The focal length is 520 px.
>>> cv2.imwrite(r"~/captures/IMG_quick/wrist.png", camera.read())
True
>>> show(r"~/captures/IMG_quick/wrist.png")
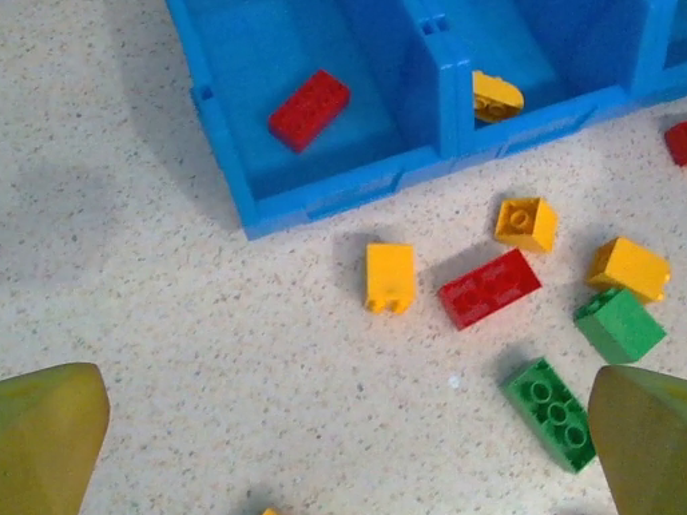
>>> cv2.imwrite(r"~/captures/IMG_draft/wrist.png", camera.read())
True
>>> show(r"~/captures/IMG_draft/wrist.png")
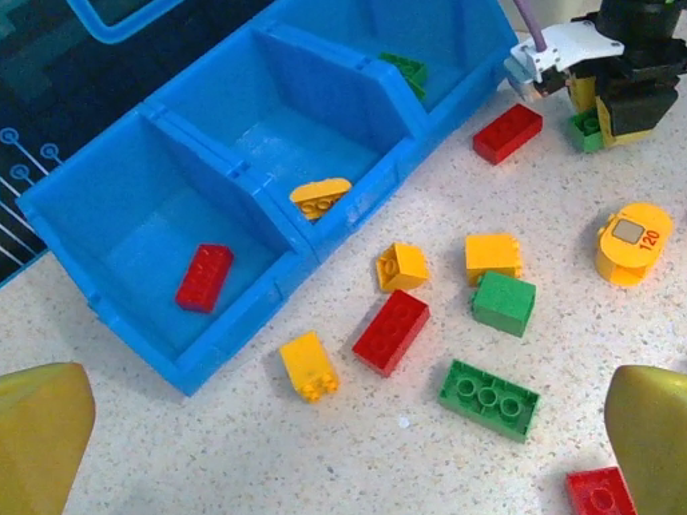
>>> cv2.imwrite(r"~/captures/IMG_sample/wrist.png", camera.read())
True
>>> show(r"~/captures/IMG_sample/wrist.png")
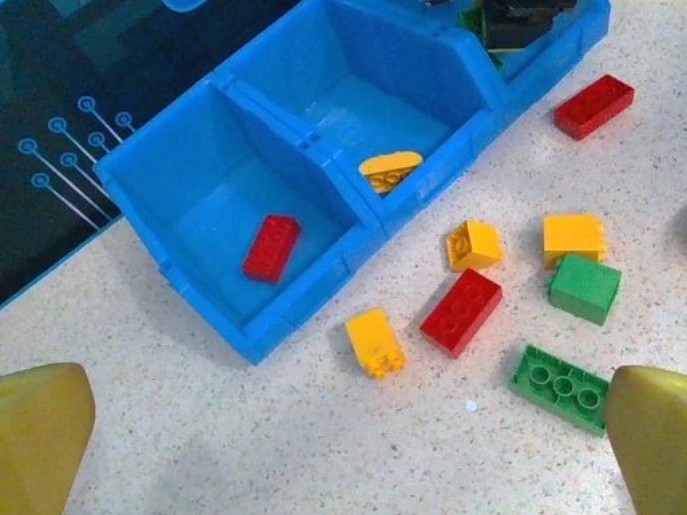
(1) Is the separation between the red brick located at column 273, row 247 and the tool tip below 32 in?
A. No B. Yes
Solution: B.
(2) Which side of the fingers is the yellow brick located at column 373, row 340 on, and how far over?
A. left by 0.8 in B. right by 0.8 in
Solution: B.
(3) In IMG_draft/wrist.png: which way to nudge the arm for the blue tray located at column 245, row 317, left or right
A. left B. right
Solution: A.
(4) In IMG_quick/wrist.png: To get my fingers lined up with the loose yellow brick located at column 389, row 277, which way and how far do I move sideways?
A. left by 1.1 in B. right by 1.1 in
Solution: B.
